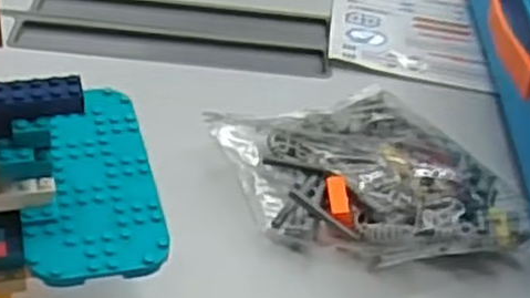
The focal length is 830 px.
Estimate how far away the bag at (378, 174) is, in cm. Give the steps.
Edges: (204, 114), (529, 237)
Actual size ≈ 21.6 cm
Size in pixels = √((529 - 204)² + (237 - 114)²) = 347 px
Depth = focal length · actual size / size in pixels = 830 · 21.6 / 347 = 51.7 cm
